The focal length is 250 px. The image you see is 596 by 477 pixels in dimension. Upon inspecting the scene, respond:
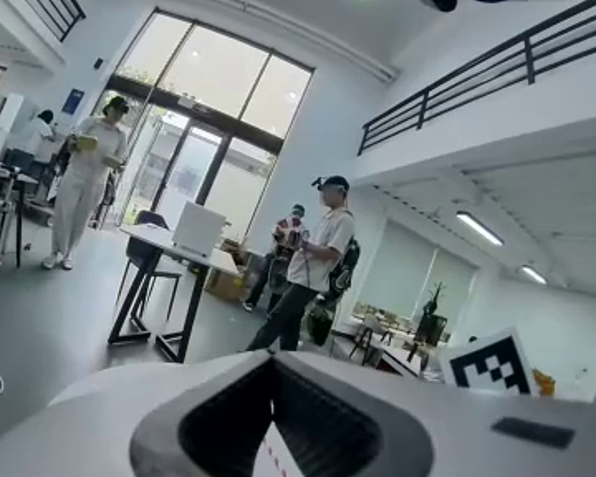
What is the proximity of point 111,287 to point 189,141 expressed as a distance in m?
2.44

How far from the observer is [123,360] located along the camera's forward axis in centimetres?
118.3

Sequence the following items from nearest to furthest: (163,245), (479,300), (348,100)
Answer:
(163,245)
(348,100)
(479,300)

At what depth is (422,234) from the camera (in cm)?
466.4

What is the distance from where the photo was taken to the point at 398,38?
10.185ft

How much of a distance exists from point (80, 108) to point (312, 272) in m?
3.85

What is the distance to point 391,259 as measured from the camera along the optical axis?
4.63m

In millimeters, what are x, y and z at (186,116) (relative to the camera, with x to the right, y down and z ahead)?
(-1639, -1812, 3212)

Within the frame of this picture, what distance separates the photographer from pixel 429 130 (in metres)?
2.46

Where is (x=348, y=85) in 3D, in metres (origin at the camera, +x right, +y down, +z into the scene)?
(0.873, -2.493, 3.650)

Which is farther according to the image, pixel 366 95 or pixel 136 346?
pixel 366 95

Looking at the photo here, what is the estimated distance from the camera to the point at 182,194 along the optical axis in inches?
136.20

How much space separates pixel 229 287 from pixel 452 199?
3.41 metres

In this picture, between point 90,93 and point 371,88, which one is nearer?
point 90,93

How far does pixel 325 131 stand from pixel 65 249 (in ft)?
12.04

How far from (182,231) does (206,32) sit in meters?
3.78

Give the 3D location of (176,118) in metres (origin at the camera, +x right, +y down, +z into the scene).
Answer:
(-1.833, -1.833, 3.262)

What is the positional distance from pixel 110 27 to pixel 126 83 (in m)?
0.99

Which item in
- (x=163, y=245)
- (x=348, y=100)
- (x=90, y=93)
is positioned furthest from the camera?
(x=348, y=100)

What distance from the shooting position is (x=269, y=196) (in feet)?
11.75

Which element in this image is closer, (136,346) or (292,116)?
(136,346)

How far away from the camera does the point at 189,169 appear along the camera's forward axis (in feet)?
11.27

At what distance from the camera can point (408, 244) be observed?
4.68 m
